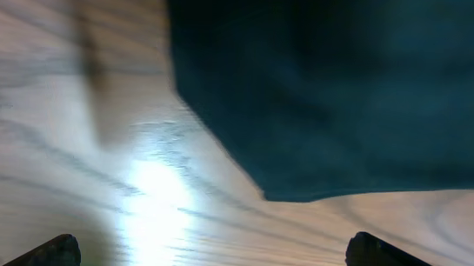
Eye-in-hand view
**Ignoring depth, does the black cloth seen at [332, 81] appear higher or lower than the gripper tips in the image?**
higher

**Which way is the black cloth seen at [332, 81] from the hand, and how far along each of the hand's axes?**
right: 0.067 m, up: 0.037 m, forward: 0.088 m

